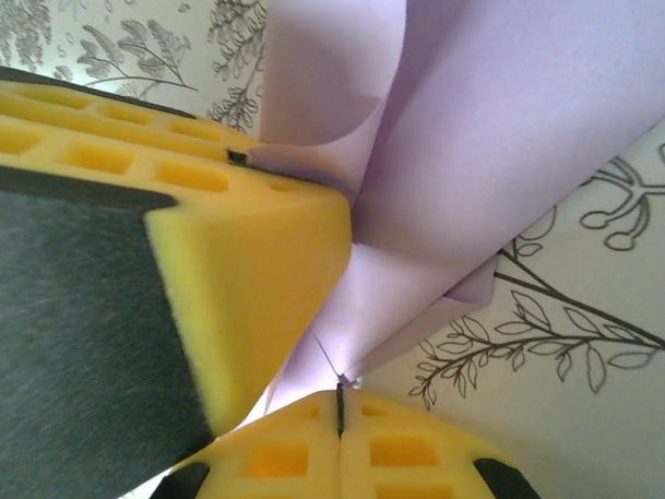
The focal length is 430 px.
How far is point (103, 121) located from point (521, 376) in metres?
0.081

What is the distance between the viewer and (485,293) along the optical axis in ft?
0.235

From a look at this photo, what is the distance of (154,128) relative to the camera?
0.077 meters

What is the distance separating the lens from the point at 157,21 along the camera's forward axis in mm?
116

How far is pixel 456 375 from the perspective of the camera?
0.079m

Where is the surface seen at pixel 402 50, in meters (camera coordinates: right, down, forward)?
(0.011, -0.031, 0.067)

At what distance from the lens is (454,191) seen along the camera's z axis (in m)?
0.068

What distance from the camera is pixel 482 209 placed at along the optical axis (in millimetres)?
66

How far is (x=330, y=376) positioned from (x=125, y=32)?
0.388ft

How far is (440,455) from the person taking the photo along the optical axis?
6.7cm

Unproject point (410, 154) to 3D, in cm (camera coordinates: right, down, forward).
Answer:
(1.3, -1.6, 7.1)

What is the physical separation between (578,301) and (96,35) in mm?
160

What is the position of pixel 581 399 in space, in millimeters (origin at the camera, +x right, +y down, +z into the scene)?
(38, 23, 65)

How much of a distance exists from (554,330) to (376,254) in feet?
0.105

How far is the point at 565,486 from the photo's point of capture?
0.229 ft

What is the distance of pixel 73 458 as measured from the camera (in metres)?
0.051

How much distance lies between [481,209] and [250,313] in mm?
39

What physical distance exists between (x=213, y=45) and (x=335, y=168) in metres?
0.054
